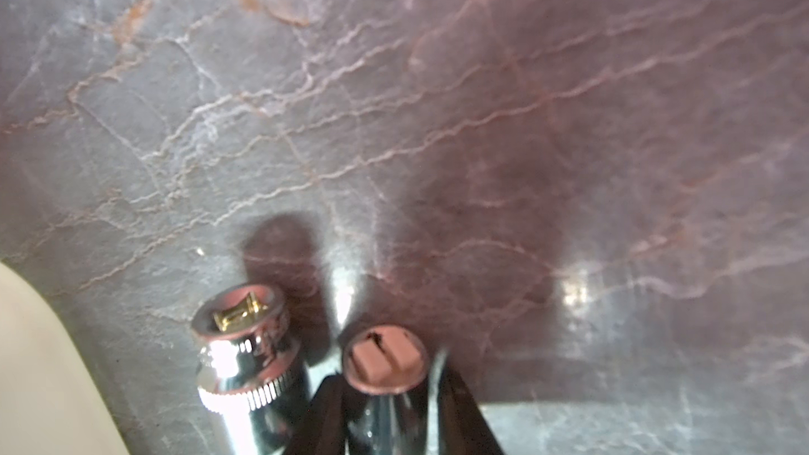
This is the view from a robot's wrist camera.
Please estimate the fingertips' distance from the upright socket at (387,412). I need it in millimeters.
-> 18 mm
